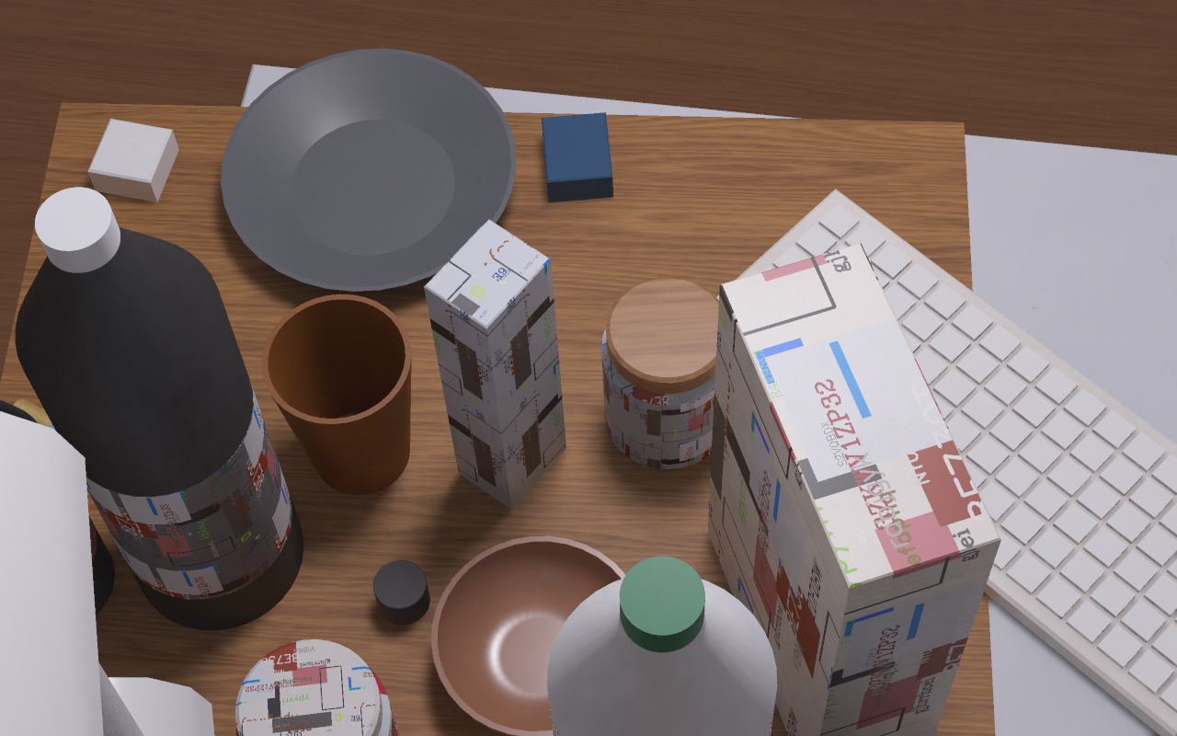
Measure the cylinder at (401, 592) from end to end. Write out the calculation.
Actual size ~ 3.3 cm
Edge pixels: (393, 561), (409, 623)
Size in the image = sqrt((409 - 393)**2 + (623 - 561)**2) = 64 px
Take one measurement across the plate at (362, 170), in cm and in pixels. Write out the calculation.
Actual size ~ 16.6 cm
Edge pixels: (260, 258), (472, 77)
Size in the image = sqrt((472 - 260)**2 + (258 - 77)**2) = 279 px
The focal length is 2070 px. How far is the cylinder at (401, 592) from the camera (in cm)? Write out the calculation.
Distance = focal length * actual size / size in the image = 2070 * 3.3 / 64 = 106.7 cm
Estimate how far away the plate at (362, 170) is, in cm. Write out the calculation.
Distance = focal length * actual size / size in the image = 2070 * 16.6 / 279 = 123.2 cm
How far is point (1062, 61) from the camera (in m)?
1.988
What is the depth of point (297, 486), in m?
1.095
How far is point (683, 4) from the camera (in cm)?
203.7
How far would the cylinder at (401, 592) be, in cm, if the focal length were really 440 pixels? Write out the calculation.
Distance = focal length * actual size / size in the image = 440 * 3.3 / 64 = 22.7 cm
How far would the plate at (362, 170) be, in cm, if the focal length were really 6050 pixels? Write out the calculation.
Distance = focal length * actual size / size in the image = 6050 * 16.6 / 279 = 360.0 cm
